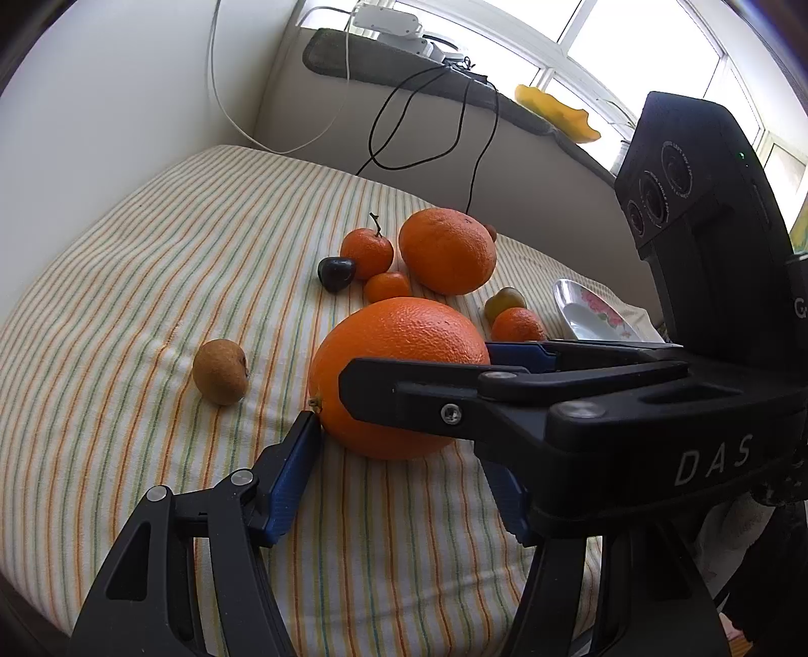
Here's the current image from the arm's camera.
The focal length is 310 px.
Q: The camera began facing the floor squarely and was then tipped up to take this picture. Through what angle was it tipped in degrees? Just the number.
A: 50
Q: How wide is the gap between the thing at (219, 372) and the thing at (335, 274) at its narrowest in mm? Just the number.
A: 79
